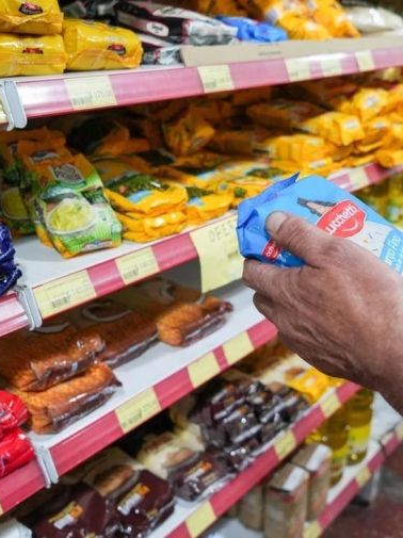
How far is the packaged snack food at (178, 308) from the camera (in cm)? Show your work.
Edges: (110, 295), (213, 331)
Real size ≈ 28.8 cm
Size in pixels = √((213 - 110)² + (331 - 295)²) = 109 px
Focal length ≈ 600 px
Distance from the camera = focal length · real size / size in pixels = 600 · 28.8 / 109 = 158.5 cm
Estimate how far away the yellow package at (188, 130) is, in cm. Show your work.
Edges: (169, 150), (208, 121)
Real size ≈ 13.6 cm
Size in pixels = √((208 - 169)² + (150 - 121)²) = 49 px
Distance from the camera = focal length · real size / size in pixels = 600 · 13.6 / 49 = 166.5 cm
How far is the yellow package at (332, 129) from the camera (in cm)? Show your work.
Edges: (305, 120), (363, 138)
Real size ≈ 17.8 cm
Size in pixels = √((363 - 305)² + (138 - 120)²) = 61 px
Distance from the camera = focal length · real size / size in pixels = 600 · 17.8 / 61 = 175.1 cm
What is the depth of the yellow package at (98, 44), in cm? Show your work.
Edges: (64, 44), (142, 44)
Real size ≈ 14.6 cm
Size in pixels = 142 - 64 = 78 px
Distance from the camera = focal length · real size / size in pixels = 600 · 14.6 / 78 = 112.3 cm
